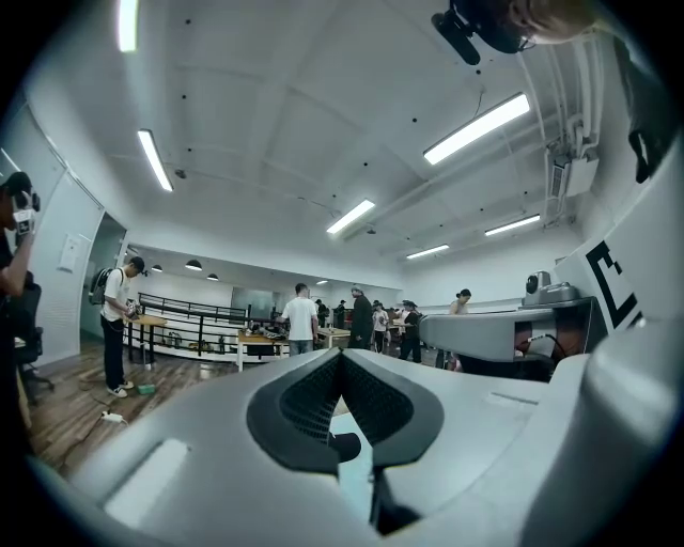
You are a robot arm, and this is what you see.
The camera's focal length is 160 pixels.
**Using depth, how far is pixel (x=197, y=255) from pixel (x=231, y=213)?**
1.28 m.

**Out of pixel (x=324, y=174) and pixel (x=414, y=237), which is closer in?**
Pixel (x=324, y=174).

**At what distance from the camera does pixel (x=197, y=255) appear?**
2.82 m.

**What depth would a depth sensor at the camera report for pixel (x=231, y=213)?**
3.33 m.

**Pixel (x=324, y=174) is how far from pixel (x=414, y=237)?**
3.14 m.

